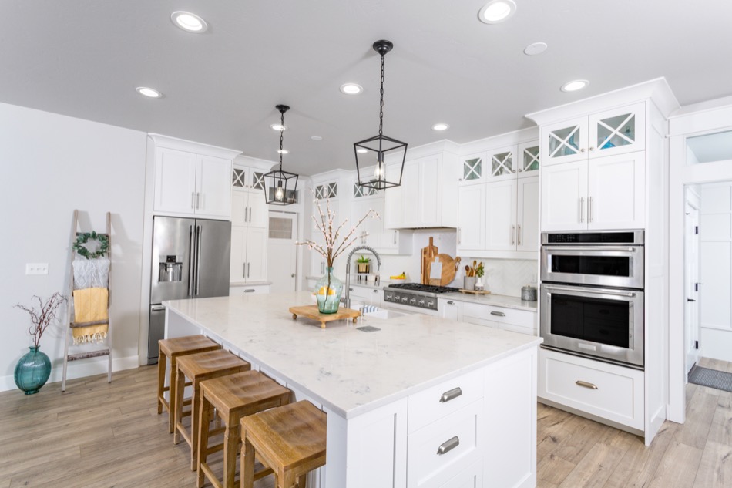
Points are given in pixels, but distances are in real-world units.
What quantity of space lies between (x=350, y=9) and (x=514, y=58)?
1118 mm

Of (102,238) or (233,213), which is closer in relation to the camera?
(102,238)

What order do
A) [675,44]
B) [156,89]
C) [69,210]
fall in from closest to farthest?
[675,44] < [156,89] < [69,210]

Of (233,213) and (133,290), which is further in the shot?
(233,213)

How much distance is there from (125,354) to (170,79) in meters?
3.06

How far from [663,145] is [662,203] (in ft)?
1.62

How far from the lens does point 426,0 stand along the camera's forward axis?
179 centimetres

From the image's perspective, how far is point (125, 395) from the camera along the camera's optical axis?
10.8 feet

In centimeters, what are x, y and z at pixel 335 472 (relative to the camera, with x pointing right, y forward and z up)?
(-10, 114, -73)

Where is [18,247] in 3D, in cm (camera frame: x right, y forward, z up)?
(-331, 341, -4)

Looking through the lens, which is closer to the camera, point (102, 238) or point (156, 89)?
point (156, 89)

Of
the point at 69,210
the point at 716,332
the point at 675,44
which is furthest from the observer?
the point at 716,332

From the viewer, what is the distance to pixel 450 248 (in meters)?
4.61

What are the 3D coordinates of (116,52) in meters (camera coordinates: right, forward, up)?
(-1.62, 2.33, 1.24)

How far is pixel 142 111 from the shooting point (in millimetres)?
3393

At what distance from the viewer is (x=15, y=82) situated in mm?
2844

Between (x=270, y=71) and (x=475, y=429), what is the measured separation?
2536 mm

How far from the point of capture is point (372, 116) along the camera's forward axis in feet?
11.0

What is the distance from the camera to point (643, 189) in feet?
8.62

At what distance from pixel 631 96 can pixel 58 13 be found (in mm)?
3732

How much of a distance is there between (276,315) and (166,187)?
269 cm

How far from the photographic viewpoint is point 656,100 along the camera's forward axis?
8.80 ft

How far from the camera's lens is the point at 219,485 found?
6.06ft
